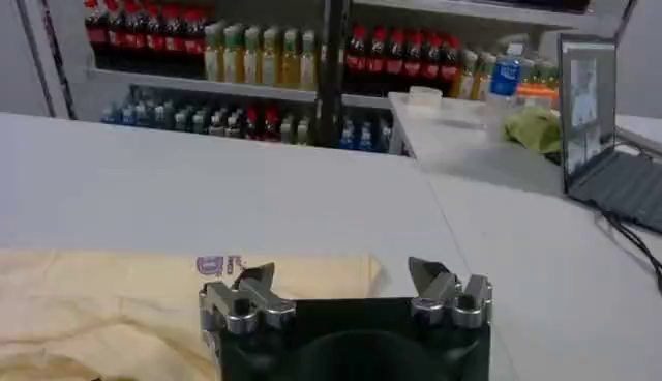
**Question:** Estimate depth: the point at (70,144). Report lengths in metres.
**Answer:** 0.529

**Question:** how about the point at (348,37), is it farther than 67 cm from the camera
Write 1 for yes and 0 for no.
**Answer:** 1

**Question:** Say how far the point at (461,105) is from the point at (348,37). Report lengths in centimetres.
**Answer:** 45.4

